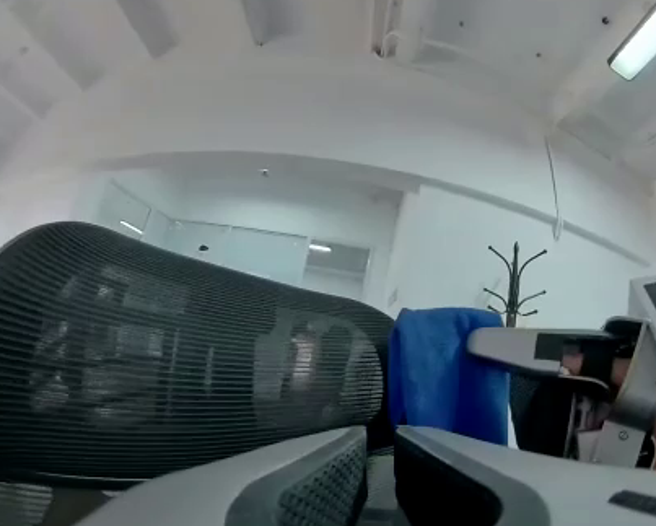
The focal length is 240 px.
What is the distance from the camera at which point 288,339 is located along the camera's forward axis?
0.695 ft

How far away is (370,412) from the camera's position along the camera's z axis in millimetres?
205

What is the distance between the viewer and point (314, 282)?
4.05m

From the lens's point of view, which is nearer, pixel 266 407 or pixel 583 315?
pixel 266 407

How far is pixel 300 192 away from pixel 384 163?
2313mm

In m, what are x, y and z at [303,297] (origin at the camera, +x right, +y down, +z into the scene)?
(-0.025, 0.034, 0.251)

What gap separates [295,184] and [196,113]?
181.0cm

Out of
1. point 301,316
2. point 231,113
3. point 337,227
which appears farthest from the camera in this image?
point 337,227

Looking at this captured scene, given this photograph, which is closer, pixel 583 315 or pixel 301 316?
pixel 301 316

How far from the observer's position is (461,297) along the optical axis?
1.29m

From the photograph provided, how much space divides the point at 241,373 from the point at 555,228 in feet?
6.71

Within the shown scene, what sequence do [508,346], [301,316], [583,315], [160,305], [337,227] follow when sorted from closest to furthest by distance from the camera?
[508,346], [160,305], [301,316], [583,315], [337,227]

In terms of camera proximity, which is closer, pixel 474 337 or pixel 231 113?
pixel 474 337

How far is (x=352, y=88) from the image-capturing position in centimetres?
180.5

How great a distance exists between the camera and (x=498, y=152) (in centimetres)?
151.0

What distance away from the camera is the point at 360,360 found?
8.65 inches

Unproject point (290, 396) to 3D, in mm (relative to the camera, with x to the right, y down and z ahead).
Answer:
(-35, 110, 189)

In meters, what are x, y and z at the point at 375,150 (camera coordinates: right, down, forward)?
(0.290, -0.755, 1.594)

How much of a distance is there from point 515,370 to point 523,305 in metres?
1.53

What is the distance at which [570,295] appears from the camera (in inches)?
46.19

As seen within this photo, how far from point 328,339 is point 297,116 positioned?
1.94 meters

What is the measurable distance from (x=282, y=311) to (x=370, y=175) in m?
1.59

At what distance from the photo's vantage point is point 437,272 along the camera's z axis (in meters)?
1.36
